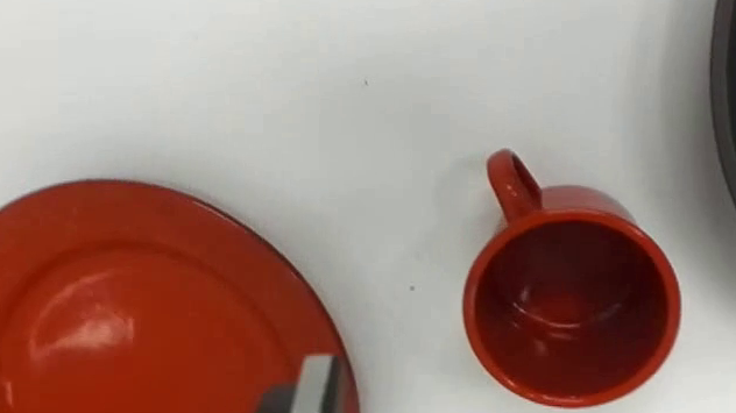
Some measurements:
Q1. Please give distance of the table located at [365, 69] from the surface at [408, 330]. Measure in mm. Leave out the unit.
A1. 143

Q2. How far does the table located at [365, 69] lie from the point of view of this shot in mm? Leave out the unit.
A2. 446

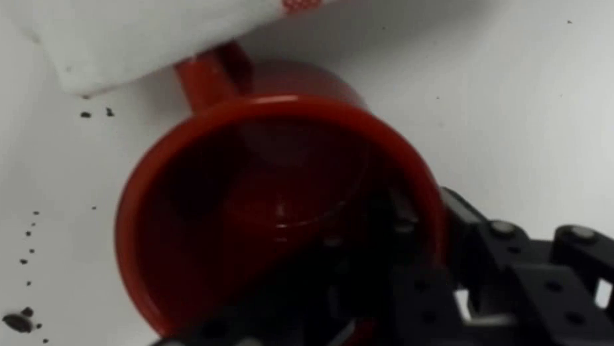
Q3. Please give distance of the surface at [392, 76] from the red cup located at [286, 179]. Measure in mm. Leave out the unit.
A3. 64

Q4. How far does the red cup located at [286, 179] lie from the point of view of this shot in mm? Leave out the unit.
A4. 209

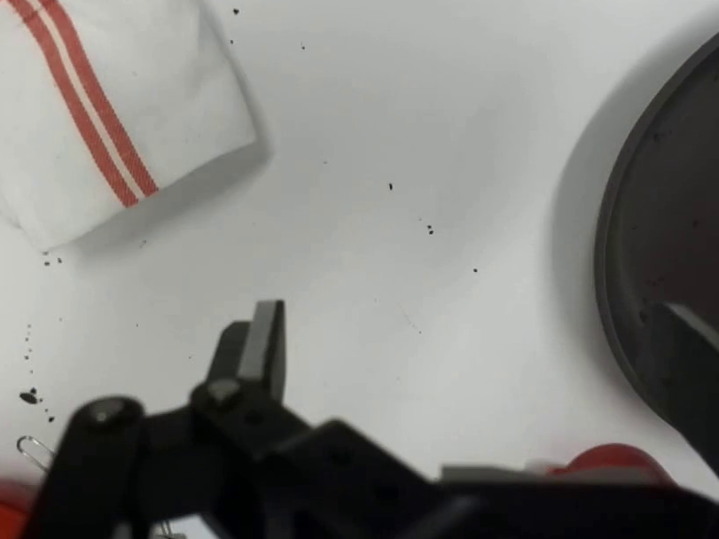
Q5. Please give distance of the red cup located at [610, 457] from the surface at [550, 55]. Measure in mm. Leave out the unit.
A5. 300

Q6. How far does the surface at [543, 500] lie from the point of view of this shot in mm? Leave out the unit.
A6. 94

